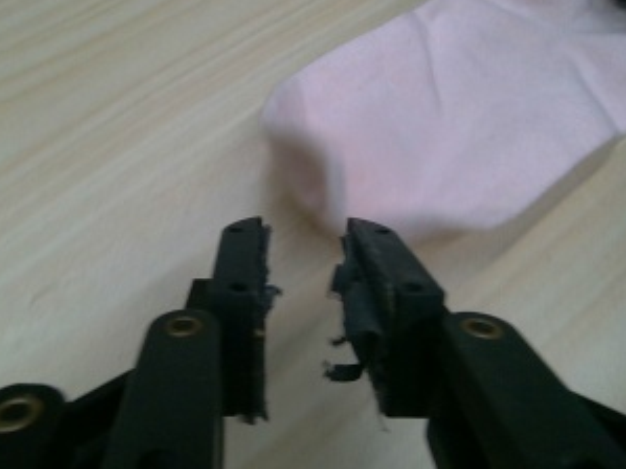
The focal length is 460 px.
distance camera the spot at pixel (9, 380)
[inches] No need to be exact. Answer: about 5 in
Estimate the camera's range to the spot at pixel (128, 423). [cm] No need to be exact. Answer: about 5 cm
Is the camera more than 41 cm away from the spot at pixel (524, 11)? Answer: no
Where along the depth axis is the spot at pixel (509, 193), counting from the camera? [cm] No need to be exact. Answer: about 15 cm
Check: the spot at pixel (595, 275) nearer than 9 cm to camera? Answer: no
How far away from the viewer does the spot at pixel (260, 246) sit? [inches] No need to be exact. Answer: about 4 in
